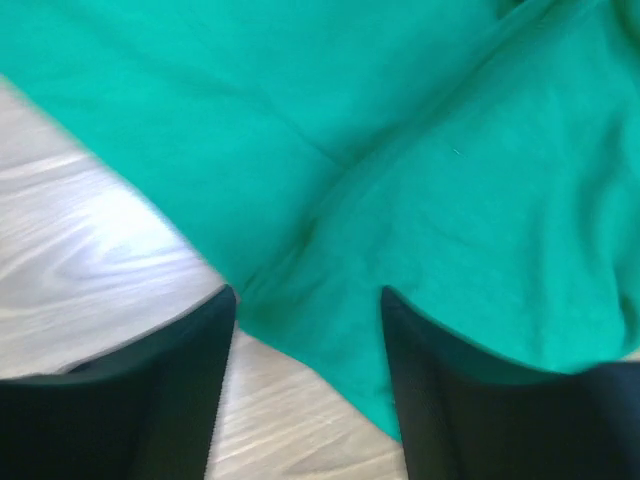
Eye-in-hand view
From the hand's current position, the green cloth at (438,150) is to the right.
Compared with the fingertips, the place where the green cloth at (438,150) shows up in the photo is higher.
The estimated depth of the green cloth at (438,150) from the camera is 7.8 in.
